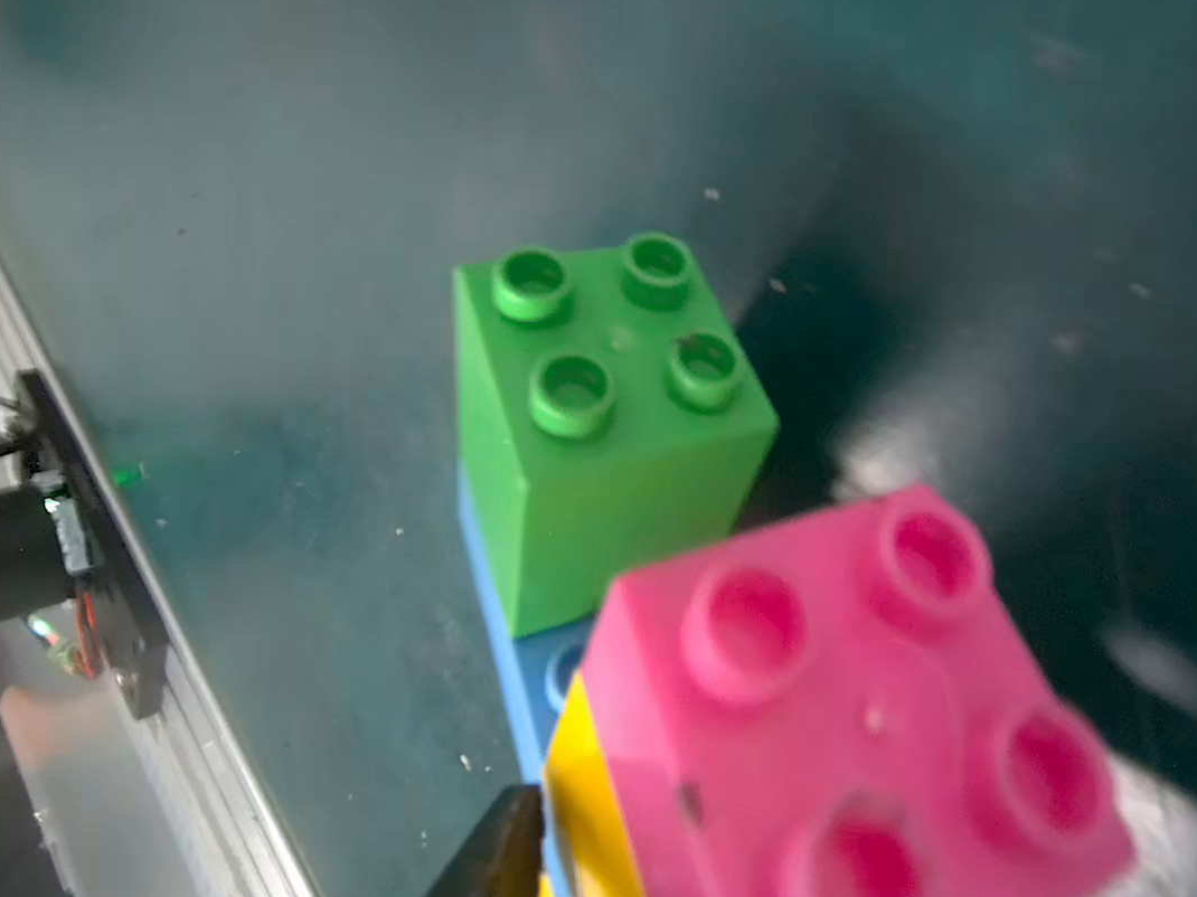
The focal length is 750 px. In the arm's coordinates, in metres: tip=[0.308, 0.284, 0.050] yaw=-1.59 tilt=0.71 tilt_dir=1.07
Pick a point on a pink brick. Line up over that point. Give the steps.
Pink brick: at (865, 791)
Spot straight below the gripper: (706, 836)
Offset right in the image ≈ 0.028 m
Offset up in the image ≈ 0.028 m
Image right, in the arm's axes = (cos(yaw), sin(yaw)) = (cos(-1.59), sin(-1.59)) = (-0.019, -1.000)
Image up, in the arm's axes = (-sin(yaw), cos(yaw)) = (1.000, -0.019)
Move = offset right × image right + offset up × image up = 0.028 × (-0.019, -1.000) + 0.028 × (1.000, -0.019) = (0.027, -0.029) m
Goal = tip + move = (0.308, 0.284) + (0.027, -0.029) = (0.335, 0.255) m
Length of the move = √(0.027² + (-0.029)²) = 0.040 m
Lined up before moving (within 0.02 m)? 0.040 ≥ 0.02, so no
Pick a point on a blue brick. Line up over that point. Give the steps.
Blue brick: at (537, 698)
Spot straight below the gripper: (706, 836)
Offset right in the image ≈ -0.023 m
Offset up in the image ≈ 0.013 m
Image right, in the arm's axes = (cos(yaw), sin(yaw)) = (cos(-1.59), sin(-1.59)) = (-0.019, -1.000)
Image up, in the arm's axes = (-sin(yaw), cos(yaw)) = (1.000, -0.019)
Move = offset right × image right + offset up × image up = -0.023 × (-0.019, -1.000) + 0.013 × (1.000, -0.019) = (0.013, 0.023) m
Goal = tip + move = (0.308, 0.284) + (0.013, 0.023) = (0.321, 0.307) m
Length of the move = √(0.013² + 0.023²) = 0.026 m
Lined up before moving (within 0.02 m)? 0.026 ≥ 0.02, so no
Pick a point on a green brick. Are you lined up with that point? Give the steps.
Green brick: at (619, 423)
Spot straight below the gripper: (706, 836)
Offset right in the image ≈ -0.009 m
Offset up in the image ≈ 0.050 m
Image right, in the arm's axes = (cos(yaw), sin(yaw)) = (cos(-1.59), sin(-1.59)) = (-0.019, -1.000)
Image up, in the arm's axes = (-sin(yaw), cos(yaw)) = (1.000, -0.019)
Move = offset right × image right + offset up × image up = -0.009 × (-0.019, -1.000) + 0.050 × (1.000, -0.019) = (0.050, 0.008) m
Goal = tip + move = (0.308, 0.284) + (0.050, 0.008) = (0.358, 0.292) m
Length of the move = √(0.050² + 0.008²) = 0.051 m
Lined up (within 0.02 m)? 0.051 ≥ 0.02, so no
